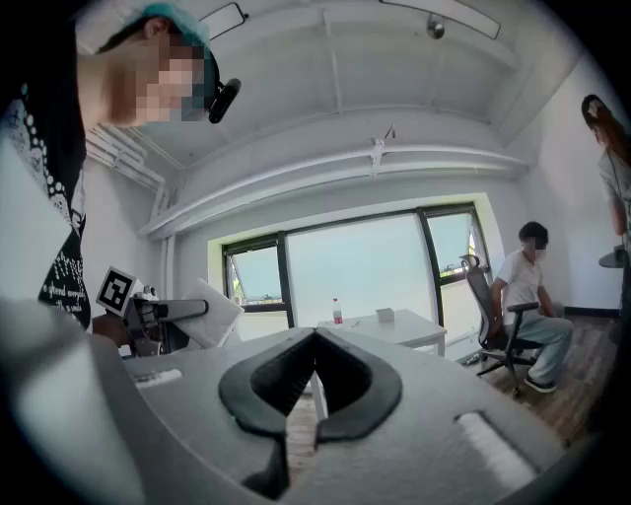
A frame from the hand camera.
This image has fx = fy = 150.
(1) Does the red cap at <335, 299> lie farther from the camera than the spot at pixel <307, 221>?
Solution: nope
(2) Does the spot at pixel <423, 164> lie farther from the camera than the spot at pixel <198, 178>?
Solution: nope
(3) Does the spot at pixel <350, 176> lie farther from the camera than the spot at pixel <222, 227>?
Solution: nope
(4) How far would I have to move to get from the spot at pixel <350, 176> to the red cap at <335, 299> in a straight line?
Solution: 1.05m
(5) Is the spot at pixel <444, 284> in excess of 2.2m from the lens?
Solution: nope
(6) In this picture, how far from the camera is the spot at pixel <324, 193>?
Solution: 1.47m
